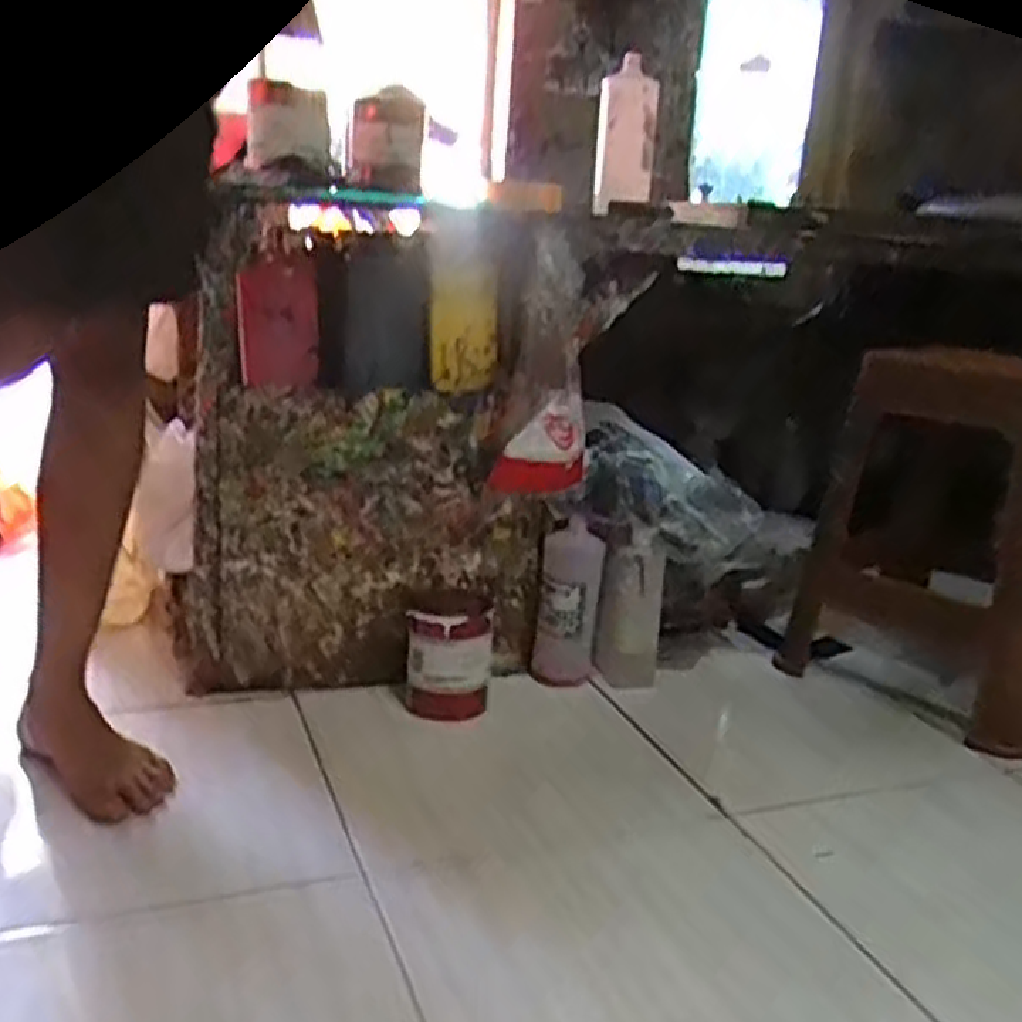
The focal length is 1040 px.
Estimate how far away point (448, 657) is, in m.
1.289
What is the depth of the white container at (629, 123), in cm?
156.8
